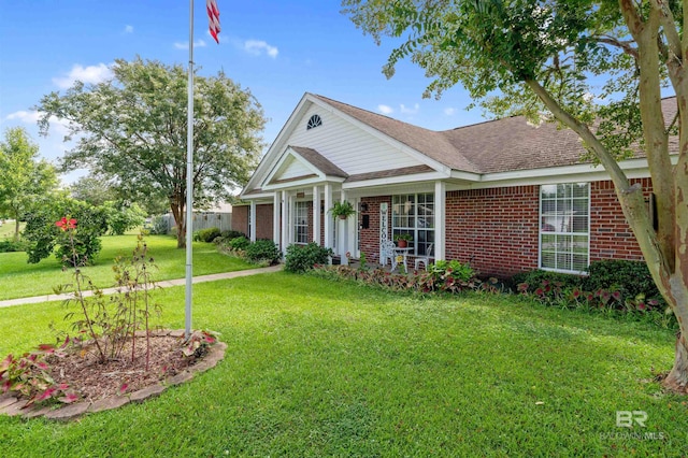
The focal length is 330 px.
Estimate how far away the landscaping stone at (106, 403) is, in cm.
306.3
